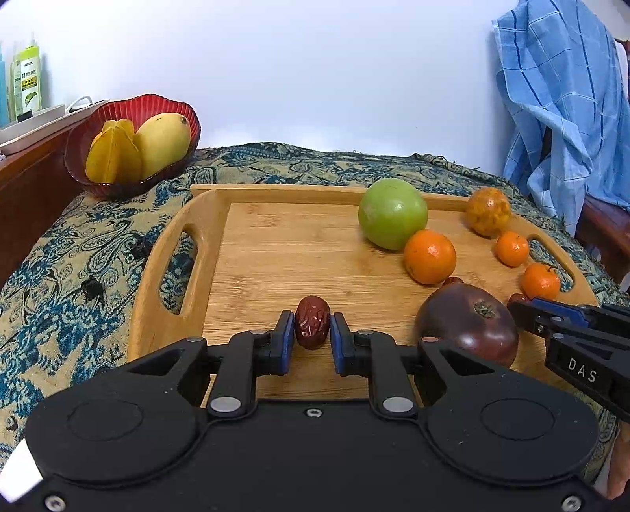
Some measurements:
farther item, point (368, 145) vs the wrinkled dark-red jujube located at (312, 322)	point (368, 145)
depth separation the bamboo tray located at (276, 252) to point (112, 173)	6.1 centimetres
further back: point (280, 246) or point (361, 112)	point (361, 112)
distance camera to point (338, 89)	55.2 centimetres
